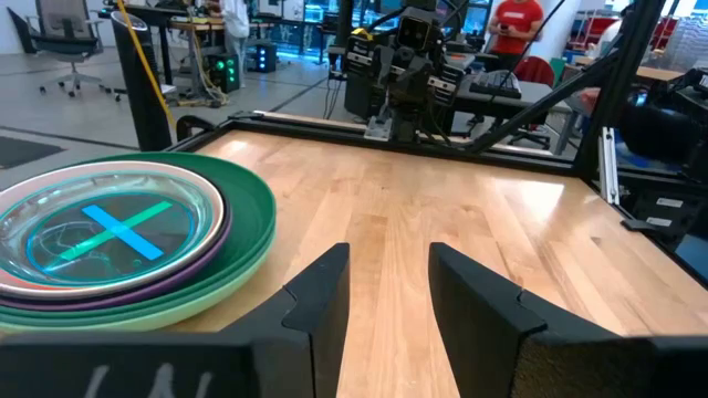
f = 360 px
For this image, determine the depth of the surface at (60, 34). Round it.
approximately 402 cm
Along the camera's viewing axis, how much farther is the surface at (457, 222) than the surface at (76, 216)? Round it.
approximately 18 cm
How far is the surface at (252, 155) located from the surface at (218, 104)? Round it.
approximately 407 cm
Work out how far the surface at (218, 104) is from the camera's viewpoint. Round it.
approximately 427 cm
